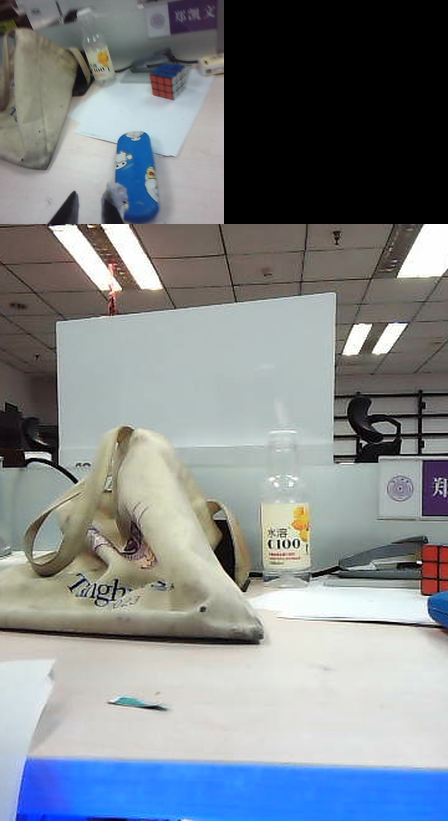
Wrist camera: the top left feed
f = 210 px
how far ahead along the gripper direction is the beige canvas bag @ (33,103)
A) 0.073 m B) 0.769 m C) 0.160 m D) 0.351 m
D) 0.351 m
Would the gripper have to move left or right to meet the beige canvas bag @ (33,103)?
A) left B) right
A) left
